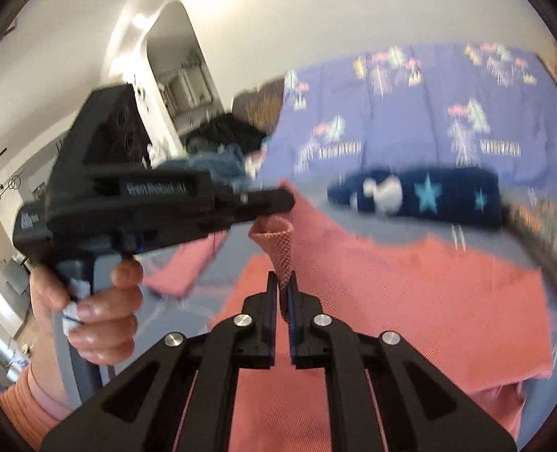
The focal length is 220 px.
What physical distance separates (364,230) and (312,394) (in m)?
0.27

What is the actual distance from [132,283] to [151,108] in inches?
131.25

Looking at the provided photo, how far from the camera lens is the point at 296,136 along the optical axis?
37.64 inches

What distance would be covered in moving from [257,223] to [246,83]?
160.8 centimetres

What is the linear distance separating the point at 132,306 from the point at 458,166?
45.5 cm

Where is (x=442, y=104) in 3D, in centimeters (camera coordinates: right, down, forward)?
(59.2, -43.1, 54.3)

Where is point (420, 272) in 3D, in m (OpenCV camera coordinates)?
(0.175, 0.058, 0.230)

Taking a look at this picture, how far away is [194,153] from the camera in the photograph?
1135mm

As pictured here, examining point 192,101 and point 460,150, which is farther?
point 192,101

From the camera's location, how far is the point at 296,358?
0.07 m

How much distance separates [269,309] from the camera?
0.09 metres

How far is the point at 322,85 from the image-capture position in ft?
3.08

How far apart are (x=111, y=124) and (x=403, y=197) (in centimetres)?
40.8

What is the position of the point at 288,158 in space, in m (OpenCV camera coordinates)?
(0.044, -0.281, 0.898)

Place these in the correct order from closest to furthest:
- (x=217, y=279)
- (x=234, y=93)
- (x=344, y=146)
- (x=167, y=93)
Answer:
(x=217, y=279), (x=344, y=146), (x=234, y=93), (x=167, y=93)

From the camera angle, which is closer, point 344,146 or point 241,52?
point 344,146

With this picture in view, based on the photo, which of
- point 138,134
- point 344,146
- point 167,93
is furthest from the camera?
point 167,93

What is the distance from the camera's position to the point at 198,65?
2943 millimetres

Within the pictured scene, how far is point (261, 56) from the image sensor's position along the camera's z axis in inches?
45.66

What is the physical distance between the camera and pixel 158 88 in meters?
2.23

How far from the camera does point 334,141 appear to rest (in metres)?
0.79

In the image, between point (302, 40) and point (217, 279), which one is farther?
point (302, 40)

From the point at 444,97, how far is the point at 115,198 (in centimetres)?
94.7
